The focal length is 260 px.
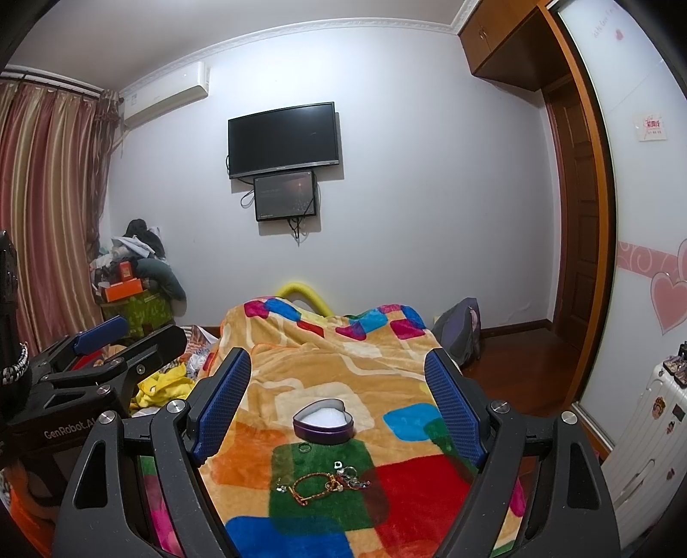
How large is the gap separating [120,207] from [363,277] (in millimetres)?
2156

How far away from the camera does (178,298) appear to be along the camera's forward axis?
1.787 m

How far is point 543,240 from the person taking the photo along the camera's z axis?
5.216ft

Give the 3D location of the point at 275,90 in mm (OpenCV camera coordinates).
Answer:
(-412, -1344, 1452)

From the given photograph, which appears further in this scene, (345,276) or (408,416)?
(345,276)

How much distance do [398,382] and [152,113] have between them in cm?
251.0

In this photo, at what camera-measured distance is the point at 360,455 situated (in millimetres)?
338

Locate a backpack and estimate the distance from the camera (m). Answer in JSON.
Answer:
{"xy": [461, 331], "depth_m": 1.461}

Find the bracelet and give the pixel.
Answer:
(315, 485)

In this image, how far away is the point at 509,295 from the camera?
1714 millimetres

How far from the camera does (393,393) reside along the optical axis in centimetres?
49.1

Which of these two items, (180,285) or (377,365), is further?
(180,285)

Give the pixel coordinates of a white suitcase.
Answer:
(644, 434)

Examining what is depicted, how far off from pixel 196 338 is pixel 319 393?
901 mm

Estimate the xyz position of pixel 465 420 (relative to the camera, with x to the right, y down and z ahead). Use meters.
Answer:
(0.047, 0.048, 0.077)

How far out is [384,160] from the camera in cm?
154.6

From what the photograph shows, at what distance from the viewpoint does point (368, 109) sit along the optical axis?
1.464 meters

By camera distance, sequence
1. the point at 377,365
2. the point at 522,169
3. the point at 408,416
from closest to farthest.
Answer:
the point at 408,416
the point at 377,365
the point at 522,169

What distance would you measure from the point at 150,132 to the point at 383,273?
7.216 feet

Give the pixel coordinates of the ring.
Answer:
(305,447)

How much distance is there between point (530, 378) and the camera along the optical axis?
122.4 centimetres

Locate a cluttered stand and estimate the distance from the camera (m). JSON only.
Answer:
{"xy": [129, 296], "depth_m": 1.366}
